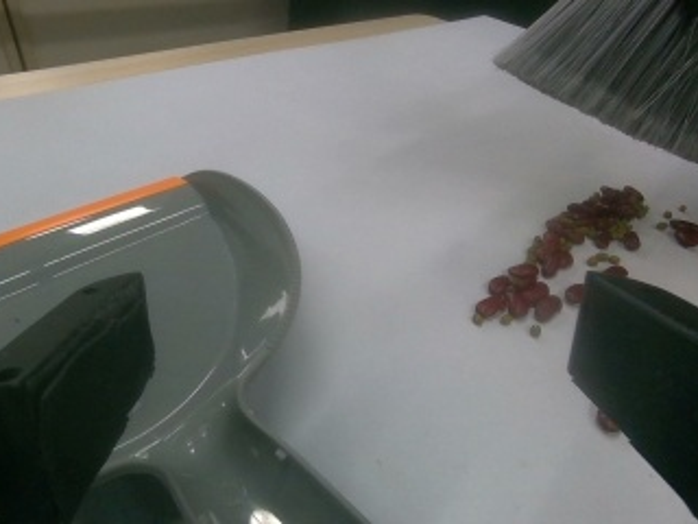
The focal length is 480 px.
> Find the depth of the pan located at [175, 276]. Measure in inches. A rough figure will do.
I'd say 8 inches.
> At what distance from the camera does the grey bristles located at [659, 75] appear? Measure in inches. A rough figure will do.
Around 8 inches.
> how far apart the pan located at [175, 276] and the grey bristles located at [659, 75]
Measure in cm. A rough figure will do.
22 centimetres or so.
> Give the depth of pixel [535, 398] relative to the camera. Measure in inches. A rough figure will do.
Close to 7 inches.
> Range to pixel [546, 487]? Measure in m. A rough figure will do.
Roughly 0.16 metres from the viewpoint.
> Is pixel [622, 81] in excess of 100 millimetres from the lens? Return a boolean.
true
